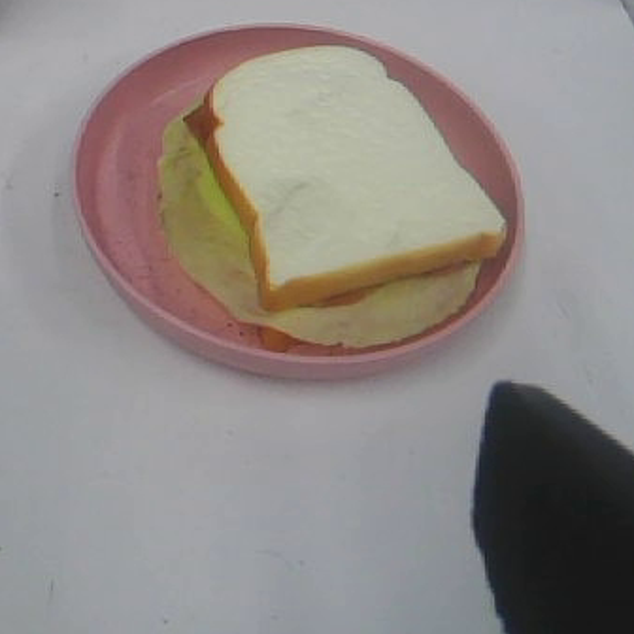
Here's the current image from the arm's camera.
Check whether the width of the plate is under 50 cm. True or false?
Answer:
True.
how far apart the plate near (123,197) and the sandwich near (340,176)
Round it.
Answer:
Around 11 cm.
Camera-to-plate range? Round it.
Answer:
Around 45 cm.
